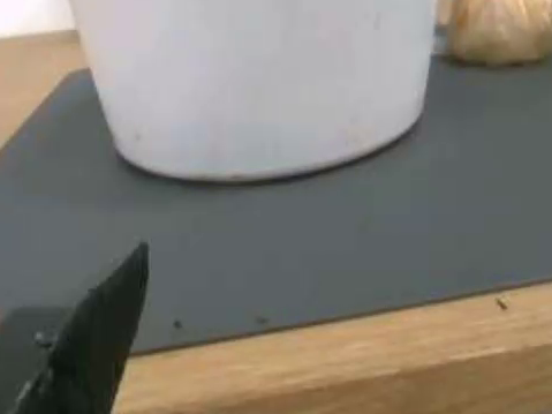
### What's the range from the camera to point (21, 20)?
79 centimetres

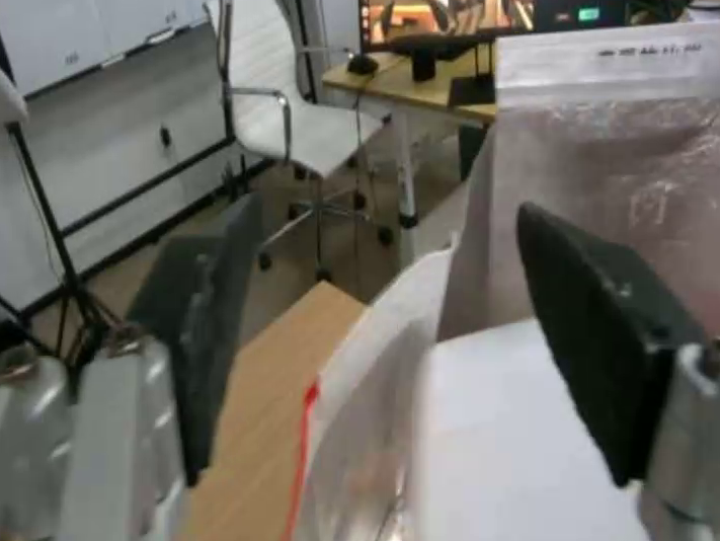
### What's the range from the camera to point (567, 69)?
29 centimetres

